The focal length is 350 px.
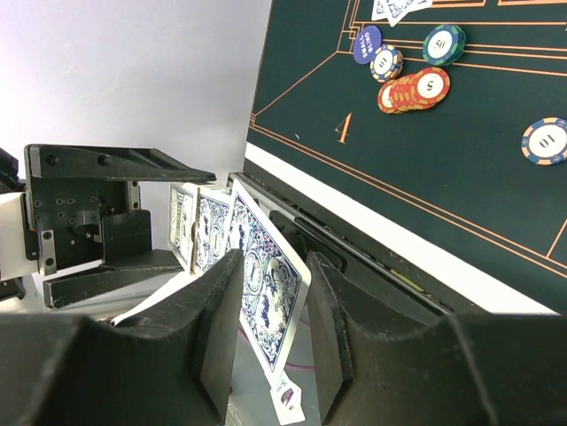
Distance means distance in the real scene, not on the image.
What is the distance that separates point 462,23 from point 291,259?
358 mm

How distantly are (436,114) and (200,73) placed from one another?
0.464m

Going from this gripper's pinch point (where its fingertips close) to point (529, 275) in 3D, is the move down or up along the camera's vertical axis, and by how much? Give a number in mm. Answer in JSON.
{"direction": "down", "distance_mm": 40}

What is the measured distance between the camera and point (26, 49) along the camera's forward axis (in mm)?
520

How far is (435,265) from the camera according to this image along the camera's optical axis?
1.304 ft

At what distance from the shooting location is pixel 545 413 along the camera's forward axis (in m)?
0.029

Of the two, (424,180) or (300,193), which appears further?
(300,193)

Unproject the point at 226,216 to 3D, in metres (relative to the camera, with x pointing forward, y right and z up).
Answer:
(0.208, -0.033, -0.003)

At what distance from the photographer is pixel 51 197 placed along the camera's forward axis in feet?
0.817

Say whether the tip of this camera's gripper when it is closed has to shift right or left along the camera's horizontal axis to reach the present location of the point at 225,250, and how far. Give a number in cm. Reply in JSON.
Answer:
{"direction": "left", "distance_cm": 3.0}

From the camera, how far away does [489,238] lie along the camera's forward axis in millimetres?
347

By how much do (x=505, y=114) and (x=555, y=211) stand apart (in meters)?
0.101

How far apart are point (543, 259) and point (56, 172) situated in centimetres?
40.3

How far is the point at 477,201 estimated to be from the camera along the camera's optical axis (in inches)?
14.00

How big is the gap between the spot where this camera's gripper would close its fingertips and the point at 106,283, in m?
0.182

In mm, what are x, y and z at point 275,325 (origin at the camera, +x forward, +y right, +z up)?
(157, -3, -51)

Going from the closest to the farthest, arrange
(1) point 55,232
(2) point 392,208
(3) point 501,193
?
(1) point 55,232 → (3) point 501,193 → (2) point 392,208

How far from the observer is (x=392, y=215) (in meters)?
0.443

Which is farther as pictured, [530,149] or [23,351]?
[530,149]

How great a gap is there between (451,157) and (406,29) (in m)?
0.168

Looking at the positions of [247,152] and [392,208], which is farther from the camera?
[247,152]

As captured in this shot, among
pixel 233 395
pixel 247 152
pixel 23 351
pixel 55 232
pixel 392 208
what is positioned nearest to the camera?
pixel 23 351

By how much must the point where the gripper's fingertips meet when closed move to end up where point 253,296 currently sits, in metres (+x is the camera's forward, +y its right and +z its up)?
(0.024, -0.011, -0.023)

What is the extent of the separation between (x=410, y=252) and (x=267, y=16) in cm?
55.0

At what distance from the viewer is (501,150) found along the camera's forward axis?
335 millimetres

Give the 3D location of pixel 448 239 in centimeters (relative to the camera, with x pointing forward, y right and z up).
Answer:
(38.2, 18.4, -3.0)

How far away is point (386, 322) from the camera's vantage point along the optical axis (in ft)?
0.238
